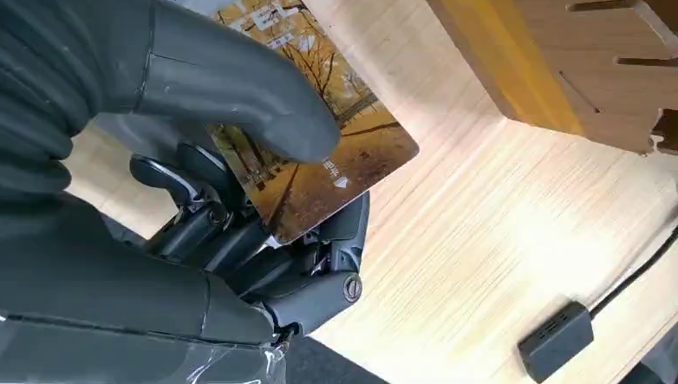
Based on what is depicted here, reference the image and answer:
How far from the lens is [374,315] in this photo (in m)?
0.30

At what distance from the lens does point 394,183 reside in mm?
266

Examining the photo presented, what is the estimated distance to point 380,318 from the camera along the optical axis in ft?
0.98

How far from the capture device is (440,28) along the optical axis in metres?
0.24

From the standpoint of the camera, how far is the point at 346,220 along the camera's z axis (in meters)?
0.13

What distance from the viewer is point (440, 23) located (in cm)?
24.3
